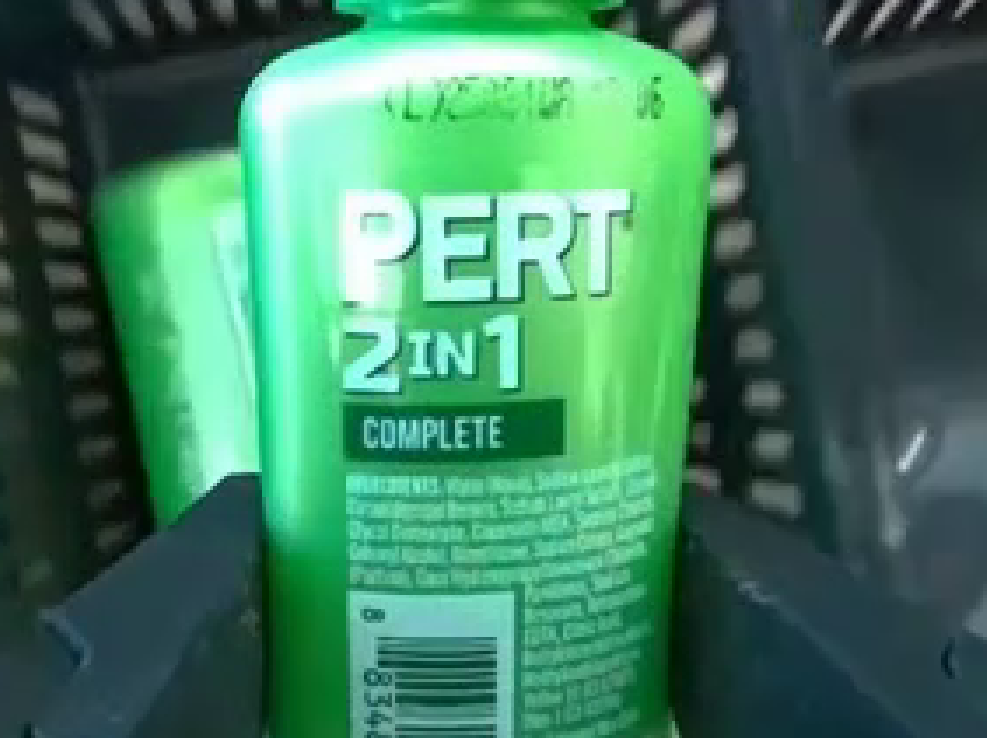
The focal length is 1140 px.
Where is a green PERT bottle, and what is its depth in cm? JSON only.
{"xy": [474, 138], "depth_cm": 7.8}
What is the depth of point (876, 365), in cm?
13.0
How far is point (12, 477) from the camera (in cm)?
14.6
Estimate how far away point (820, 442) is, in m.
0.132
